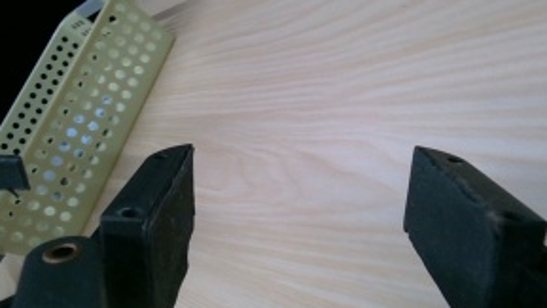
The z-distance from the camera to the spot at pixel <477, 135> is 0.172 m.
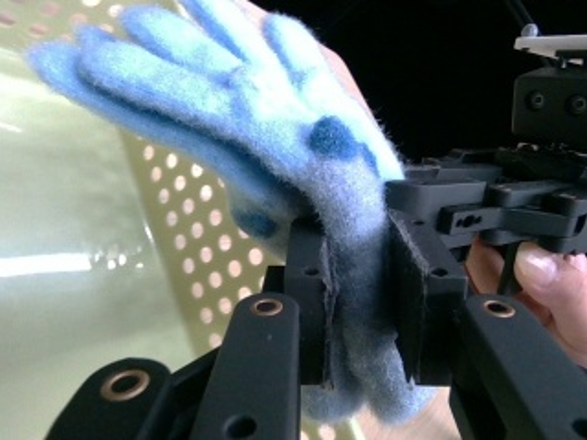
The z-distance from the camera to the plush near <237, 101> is 0.088 m.
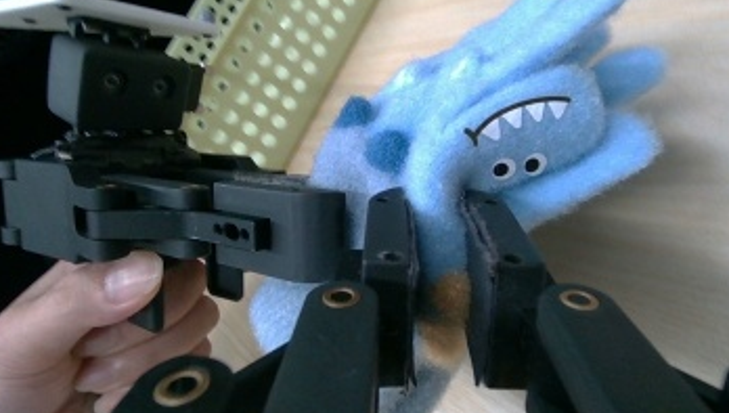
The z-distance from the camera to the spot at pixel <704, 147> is 0.127 m.
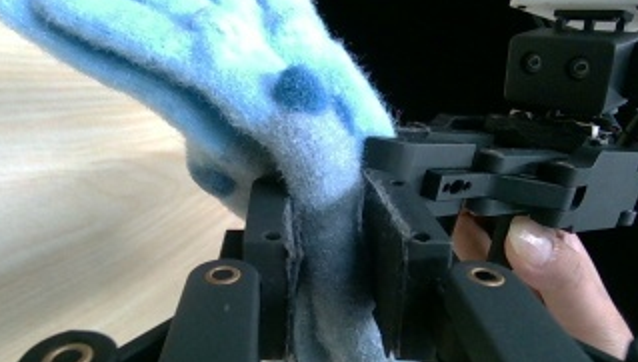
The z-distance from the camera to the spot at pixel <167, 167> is 0.270 m.
